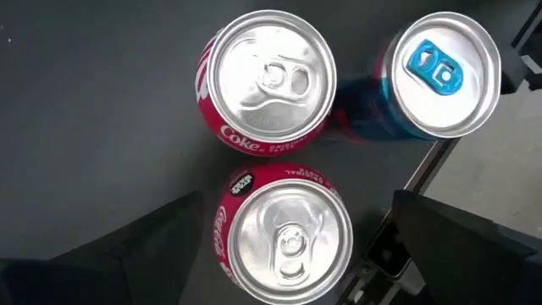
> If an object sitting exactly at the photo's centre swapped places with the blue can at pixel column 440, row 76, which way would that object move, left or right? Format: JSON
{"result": "right"}
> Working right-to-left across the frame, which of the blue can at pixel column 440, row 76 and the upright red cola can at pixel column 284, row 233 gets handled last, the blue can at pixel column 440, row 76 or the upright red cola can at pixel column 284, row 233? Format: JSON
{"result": "the upright red cola can"}
